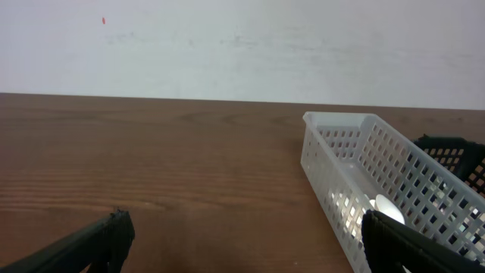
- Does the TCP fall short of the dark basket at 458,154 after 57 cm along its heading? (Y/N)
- N.
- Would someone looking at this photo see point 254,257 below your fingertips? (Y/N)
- Y.
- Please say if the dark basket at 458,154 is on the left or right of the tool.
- Right.
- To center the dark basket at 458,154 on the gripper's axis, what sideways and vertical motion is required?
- Right 33.6 cm, then down 12.0 cm.
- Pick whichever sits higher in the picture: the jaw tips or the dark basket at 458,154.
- The dark basket at 458,154.
